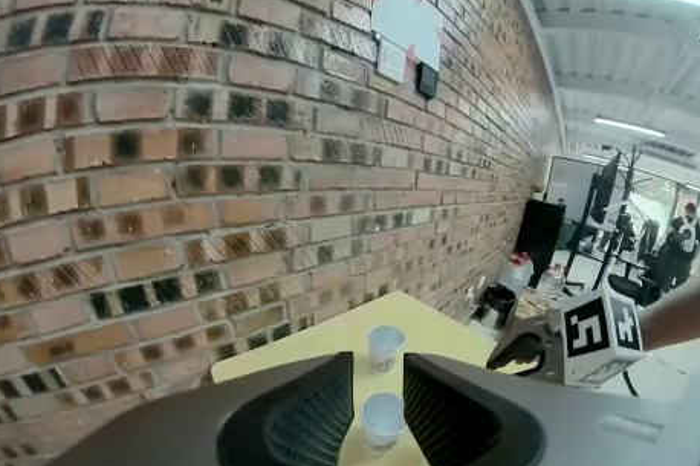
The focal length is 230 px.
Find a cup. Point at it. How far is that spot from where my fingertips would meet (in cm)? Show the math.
Where the fingertips would meet: pixel (390, 349), depth ≈ 11.0 cm
Cup: pixel (387, 339), depth ≈ 47.8 cm
Ahead = object depth − fingertip depth = 47.8 − 11.0 = 36.8 cm
Right of the fingertips ≈ 2.0 cm
Down from the fingertips ≈ 15.6 cm
Straight-line distance = √(ahead² + right² + down²) = √(36.8² + 2.0² + 15.6²) = 40.0 cm
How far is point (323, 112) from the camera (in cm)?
42.1
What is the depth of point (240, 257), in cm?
39.8
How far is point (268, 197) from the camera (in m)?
0.404
